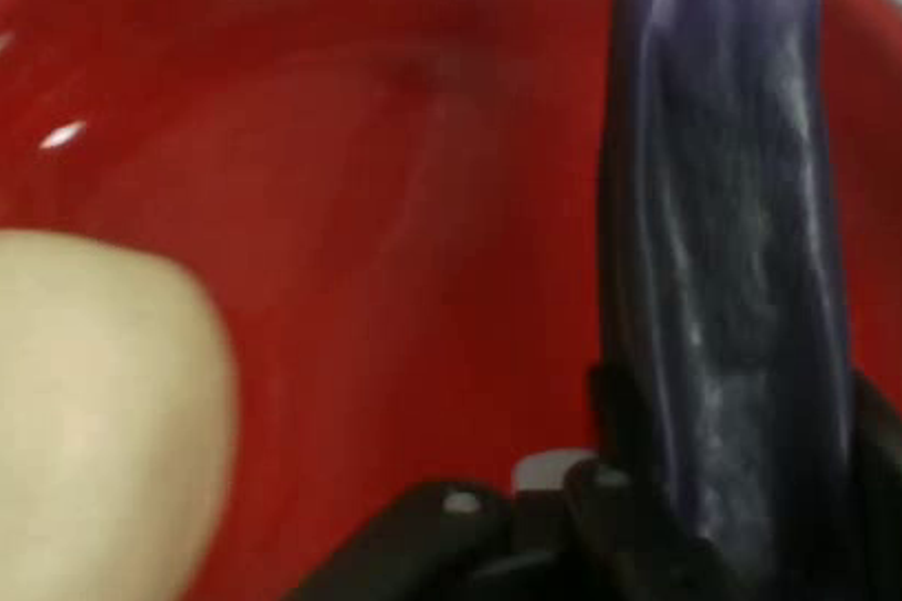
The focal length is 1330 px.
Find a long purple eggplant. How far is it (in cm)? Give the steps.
Pixel: (719, 237)
Endpoints: (601, 167), (826, 152)
Apparent span = √((826 − 601)² + (167 − 152)²) = 225 px
Actual span ≈ 2.8 cm
Distance from the camera = focal length × actual span / apparent span = 1330 × 2.8 / 225 = 16.6 cm
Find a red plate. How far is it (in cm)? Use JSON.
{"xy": [297, 65], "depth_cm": 28.2}
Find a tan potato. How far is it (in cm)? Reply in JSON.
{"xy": [21, 392], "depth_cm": 21.4}
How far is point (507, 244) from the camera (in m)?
0.275
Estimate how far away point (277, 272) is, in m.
0.275
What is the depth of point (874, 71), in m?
0.256
